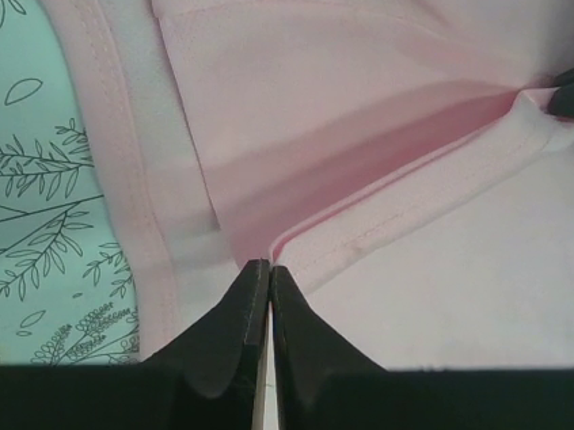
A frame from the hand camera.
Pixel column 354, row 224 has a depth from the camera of 0.206 metres.
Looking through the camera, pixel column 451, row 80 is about 0.199 metres away.
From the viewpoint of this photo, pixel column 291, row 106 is 0.179 metres away.
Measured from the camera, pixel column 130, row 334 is 0.192 metres away.
